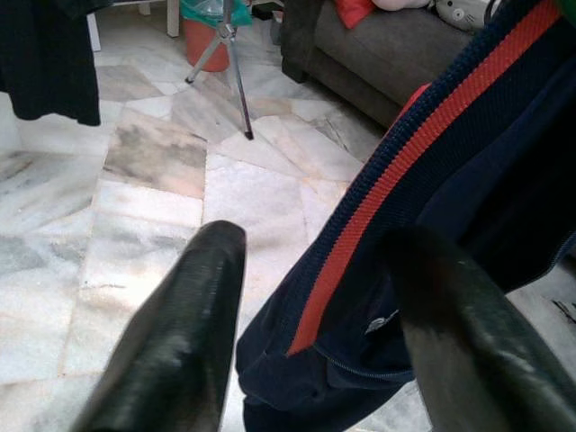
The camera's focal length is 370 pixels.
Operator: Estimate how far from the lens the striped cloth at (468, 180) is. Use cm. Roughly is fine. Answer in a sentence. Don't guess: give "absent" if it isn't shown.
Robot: By my estimate, the striped cloth at (468, 180) is 9 cm from the camera.
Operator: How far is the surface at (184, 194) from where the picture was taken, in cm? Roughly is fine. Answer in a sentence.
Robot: The surface at (184, 194) sits 110 cm from the camera.
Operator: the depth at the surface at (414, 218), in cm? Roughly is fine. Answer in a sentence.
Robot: By my estimate, the surface at (414, 218) is 9 cm from the camera.
